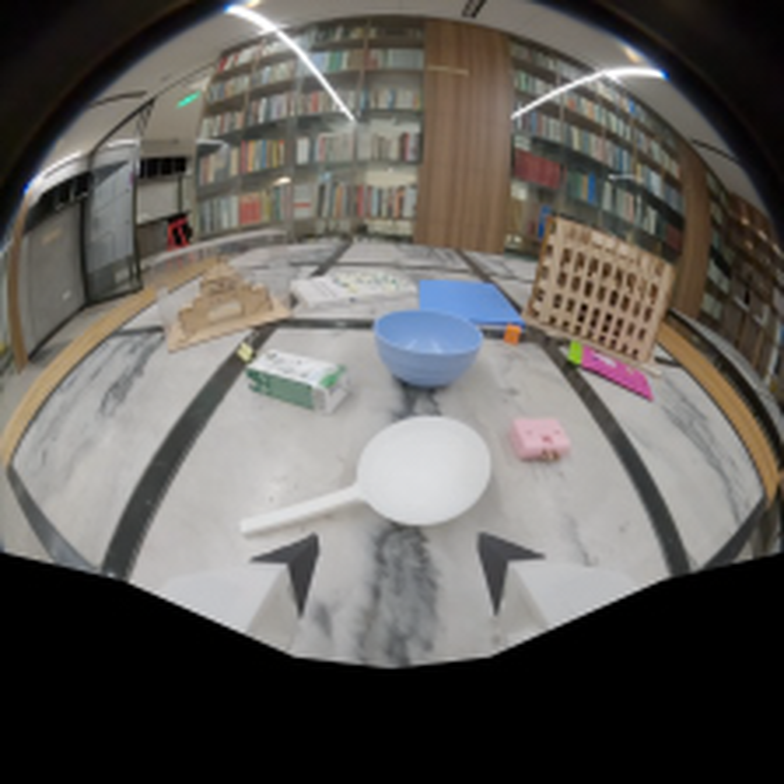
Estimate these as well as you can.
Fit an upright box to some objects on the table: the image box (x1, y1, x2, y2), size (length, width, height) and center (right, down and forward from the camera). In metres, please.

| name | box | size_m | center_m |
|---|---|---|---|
| white ladle | [238, 416, 490, 536] | [0.212, 0.105, 0.042] | [-0.024, 0.073, 0.261] |

